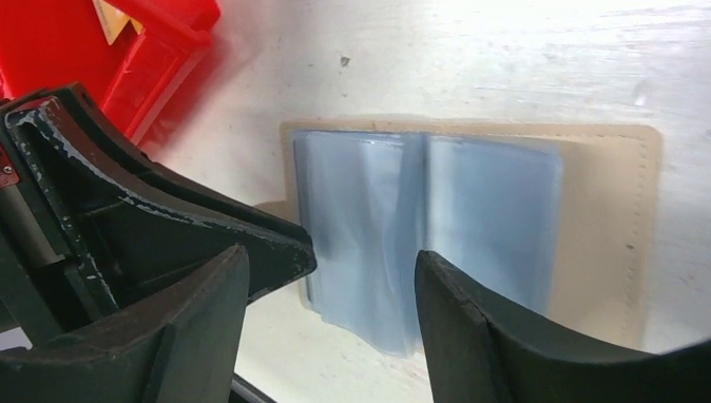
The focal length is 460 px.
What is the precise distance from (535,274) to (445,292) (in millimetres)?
73

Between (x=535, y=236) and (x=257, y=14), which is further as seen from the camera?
(x=257, y=14)

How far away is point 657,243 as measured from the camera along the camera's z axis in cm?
14.2

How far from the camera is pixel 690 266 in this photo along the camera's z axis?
0.138m

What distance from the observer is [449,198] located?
17.9 centimetres

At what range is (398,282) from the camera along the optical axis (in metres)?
0.202

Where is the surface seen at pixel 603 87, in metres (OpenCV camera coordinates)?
(0.075, -0.035, 0.141)

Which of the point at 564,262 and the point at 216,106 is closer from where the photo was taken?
the point at 564,262

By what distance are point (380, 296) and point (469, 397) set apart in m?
0.121

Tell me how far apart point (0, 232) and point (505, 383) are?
145 mm

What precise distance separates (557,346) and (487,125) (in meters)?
0.110

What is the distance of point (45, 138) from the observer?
13.3 centimetres

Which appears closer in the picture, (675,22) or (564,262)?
(675,22)

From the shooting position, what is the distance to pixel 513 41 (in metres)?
0.154

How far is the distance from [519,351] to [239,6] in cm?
22.1

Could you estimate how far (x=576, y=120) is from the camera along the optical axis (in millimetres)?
148

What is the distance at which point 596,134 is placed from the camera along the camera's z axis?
0.476 ft

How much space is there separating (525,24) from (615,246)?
0.254 ft

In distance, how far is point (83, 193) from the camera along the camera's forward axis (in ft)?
0.492

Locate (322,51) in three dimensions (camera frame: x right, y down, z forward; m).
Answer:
(-0.015, -0.068, 0.206)

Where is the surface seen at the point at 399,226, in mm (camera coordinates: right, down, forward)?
(18, 10, 194)

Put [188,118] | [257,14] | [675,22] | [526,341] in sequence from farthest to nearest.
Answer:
[188,118] → [257,14] → [675,22] → [526,341]

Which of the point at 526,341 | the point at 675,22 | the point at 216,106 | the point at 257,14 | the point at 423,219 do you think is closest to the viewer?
the point at 526,341
